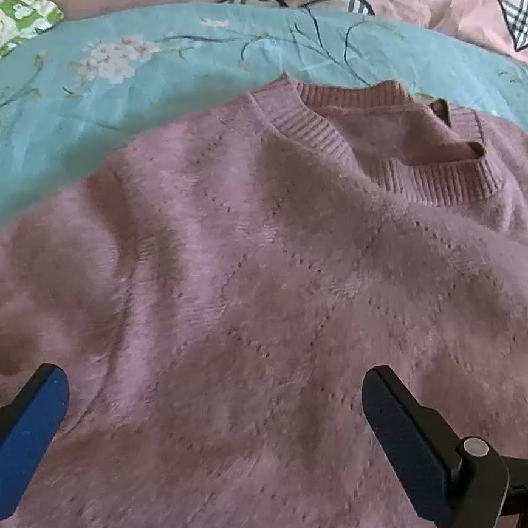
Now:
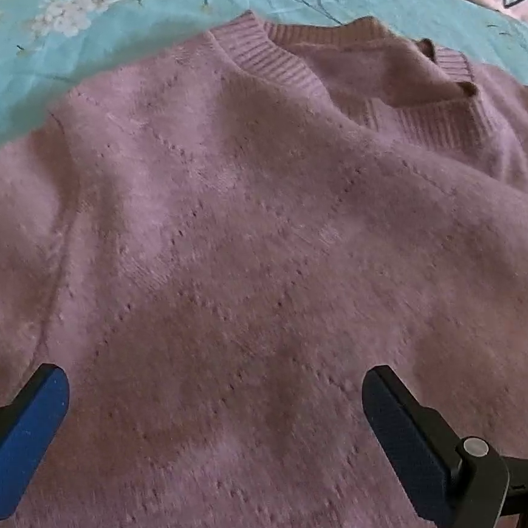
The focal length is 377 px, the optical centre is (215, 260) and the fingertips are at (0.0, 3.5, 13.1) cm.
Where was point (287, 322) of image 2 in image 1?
[317, 359]
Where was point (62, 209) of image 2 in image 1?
[122, 256]
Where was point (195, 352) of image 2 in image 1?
[242, 382]
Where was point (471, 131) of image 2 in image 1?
[477, 188]
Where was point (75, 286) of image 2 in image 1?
[138, 326]
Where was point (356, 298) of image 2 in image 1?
[374, 339]
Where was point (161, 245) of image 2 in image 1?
[212, 292]
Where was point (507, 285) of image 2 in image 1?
[502, 326]
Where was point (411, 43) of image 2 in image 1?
[428, 107]
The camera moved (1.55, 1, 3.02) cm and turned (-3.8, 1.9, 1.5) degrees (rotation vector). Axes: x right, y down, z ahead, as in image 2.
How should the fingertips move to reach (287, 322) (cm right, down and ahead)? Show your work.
Same point in image 1: (317, 359)
Lens distortion: too large to triangulate
Estimated depth ≈ 14.3 cm
Right of the camera = (x - centre x) · depth / focal length = (287 - 215) · 14.3 / 377 = 2.7 cm
Down from the camera = (y - centre y) · depth / focal length = (322 - 260) · 14.3 / 377 = 2.4 cm
From the fingertips = (right, down, depth) - fingertips = (2.7, 2.4, 14.3) - (0.0, 3.5, 13.1) = (2.7, -1.1, 1.2) cm
Between the fingers? maybe
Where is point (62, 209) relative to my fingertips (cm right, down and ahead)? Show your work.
Same point in image 1: (122, 256)
Lens distortion: too large to triangulate
Estimated depth ≈ 16.3 cm
Right of the camera ≈ -7.1 cm
Down from the camera ≈ -2.3 cm
From the fingertips = (right, down, depth) - fingertips = (-7.1, -2.3, 16.3) - (0.0, 3.5, 13.1) = (-7.1, -5.8, 3.2) cm
Between the fingers? no
